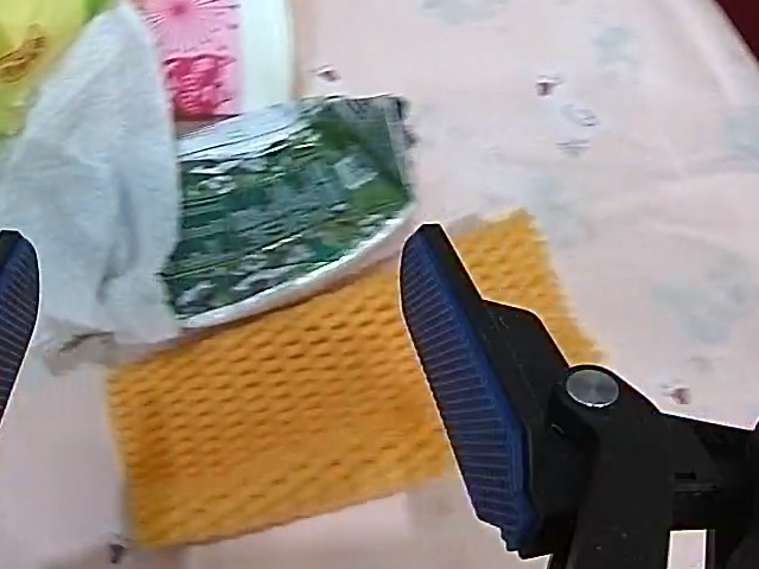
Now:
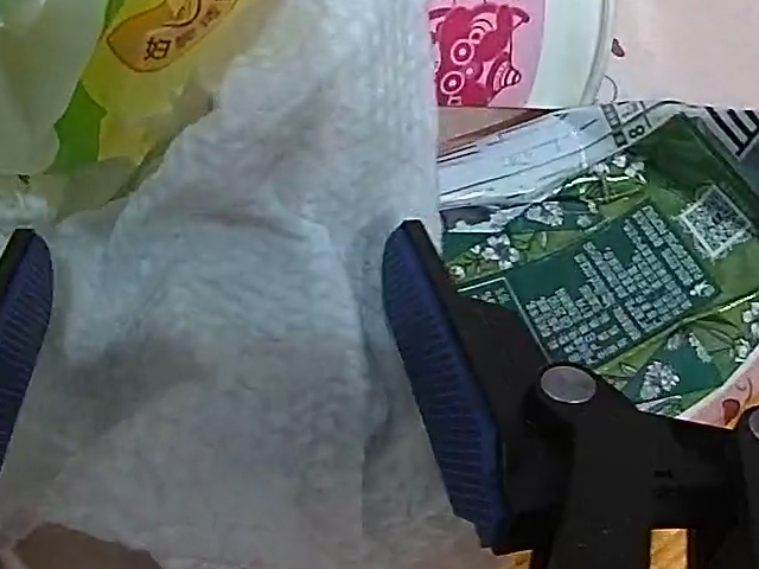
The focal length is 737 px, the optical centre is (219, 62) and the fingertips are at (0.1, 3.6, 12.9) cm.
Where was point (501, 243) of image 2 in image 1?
[222, 179]
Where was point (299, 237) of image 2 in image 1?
[91, 169]
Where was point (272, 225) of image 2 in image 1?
[76, 163]
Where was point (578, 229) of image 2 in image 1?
[272, 172]
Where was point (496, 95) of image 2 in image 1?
[214, 105]
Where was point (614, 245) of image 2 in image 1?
[292, 182]
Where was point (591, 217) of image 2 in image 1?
[282, 166]
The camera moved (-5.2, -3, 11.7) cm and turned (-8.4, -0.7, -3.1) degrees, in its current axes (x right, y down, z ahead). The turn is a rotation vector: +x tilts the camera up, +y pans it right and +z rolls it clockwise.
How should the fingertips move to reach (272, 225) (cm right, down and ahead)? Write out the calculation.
In image 1: (76, 163)
Lens distortion: small
With the camera's turn undone = (76, 163) rotated by (8.4, 0.7, 3.1) degrees = (84, 47)
Shift in x = 84 − 272 = -188 px
Pixels from centre = 84 − 219 = -135 px
Depth = (focal length × move right − pixels from centre × move ahead) / shift = (737 × (-5.2) − (-135) × 11.7) / (-188) = (-3832.4 − (-1579.5)) / (-188) = -2252.9 / (-188) = 12.0 cm
Right of the camera = (x − centre x) × depth / focal length = (272 − 219) × 12.0 / 737 = 0.9 cm
Down from the camera = (y − centre y) × depth / focal length = (225 − 62) × 12.0 / 737 = 2.7 cm
From the fingertips = (right, down, depth) − fingertips = (0.9, 2.7, 12.0) − (0.1, 3.6, 12.9) = (0.8, -0.9, -0.9) cm
Is that point where the fingertips would close? maybe
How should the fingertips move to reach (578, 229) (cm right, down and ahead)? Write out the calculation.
In image 1: (272, 172)
Lens distortion: too large to triangulate
Estimated depth ≈ 12.6 cm
Right of the camera ≈ 6.8 cm
Down from the camera ≈ 3.2 cm
From the fingertips = (right, down, depth) − fingertips = (6.8, 3.2, 12.6) − (0.1, 3.6, 12.9) = (6.7, -0.4, -0.3) cm
Is that point where the fingertips would close? no
